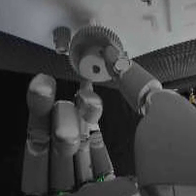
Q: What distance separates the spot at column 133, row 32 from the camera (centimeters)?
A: Maybe 17.5 cm.
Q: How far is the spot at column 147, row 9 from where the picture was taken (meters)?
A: Depth: 0.128 m.
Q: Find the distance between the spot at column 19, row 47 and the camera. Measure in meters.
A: 0.168 m or so.
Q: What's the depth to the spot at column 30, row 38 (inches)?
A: Roughly 5.9 in.
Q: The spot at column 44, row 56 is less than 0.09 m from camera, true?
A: no
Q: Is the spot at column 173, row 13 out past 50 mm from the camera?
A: yes
